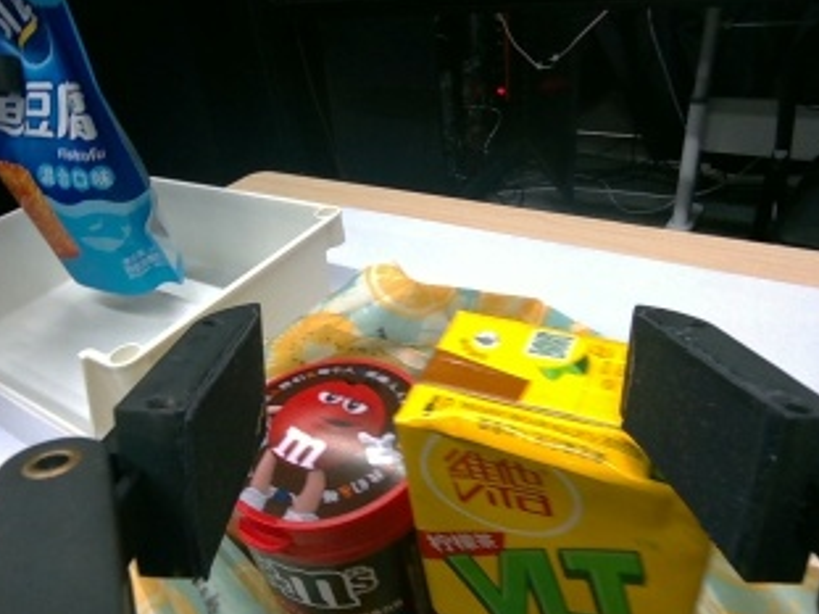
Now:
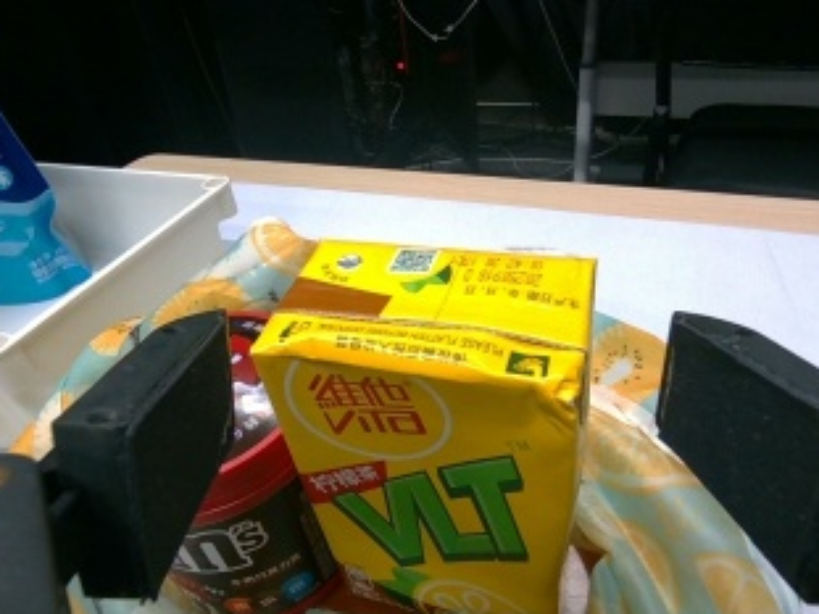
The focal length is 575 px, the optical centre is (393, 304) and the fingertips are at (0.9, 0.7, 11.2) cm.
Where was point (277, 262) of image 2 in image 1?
[389, 301]
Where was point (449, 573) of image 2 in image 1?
out of view
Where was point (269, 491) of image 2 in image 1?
[385, 541]
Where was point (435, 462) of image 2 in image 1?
[557, 543]
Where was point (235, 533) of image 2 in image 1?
[349, 576]
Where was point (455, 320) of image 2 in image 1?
[595, 416]
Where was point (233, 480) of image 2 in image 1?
[354, 529]
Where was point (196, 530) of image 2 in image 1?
[313, 569]
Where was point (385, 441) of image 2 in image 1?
[509, 516]
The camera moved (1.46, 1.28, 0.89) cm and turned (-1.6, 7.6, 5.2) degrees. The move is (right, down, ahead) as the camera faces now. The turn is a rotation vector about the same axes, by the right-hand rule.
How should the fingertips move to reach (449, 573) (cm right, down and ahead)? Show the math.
Same point in image 1: out of view, so can't triangulate
Estimated depth ≈ 14.1 cm
Right of the camera = (x − centre x) × depth ÷ focal length = (449 − 393) × 14.1 ÷ 575 = 1.4 cm
Down from the camera = (y − centre y) × depth ÷ focal length = (573 − 304) × 14.1 ÷ 575 = 6.6 cm
Offset = (right, down, depth) − fingertips = (1.4, 6.6, 14.1) − (0.9, 0.7, 11.2) = (0.5, 5.9, 2.9) cm
Would the fingertips close on that exact spot? no
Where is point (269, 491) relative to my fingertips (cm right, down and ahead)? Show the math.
Same point in image 1: (385, 541)
Lens distortion: small
With the camera's turn undone = (385, 541) rotated by (1.6, -7.6, -5.2) degrees = (330, 527)
Shift in x = 330 − 269 = 61 px
Pixels from centre = 330 − 393 = -63 px
Depth = (focal length × move right − pixels from centre × move ahead) ÷ shift = (575 × 1.46 − (-63) × 0.89) ÷ 61 = (839.5 − (-56.07)) ÷ 61 = 895.57 ÷ 61 = 14.7 cm
Right of the camera = (x − centre x) × depth ÷ focal length = (269 − 393) × 14.7 ÷ 575 = -3.2 cm
Down from the camera = (y − centre y) × depth ÷ focal length = (491 − 304) × 14.7 ÷ 575 = 4.8 cm
Offset = (right, down, depth) − fingertips = (-3.2, 4.8, 14.7) − (0.9, 0.7, 11.2) = (-4.1, 4.1, 3.5) cm
Would the fingertips close on that exact spot? no
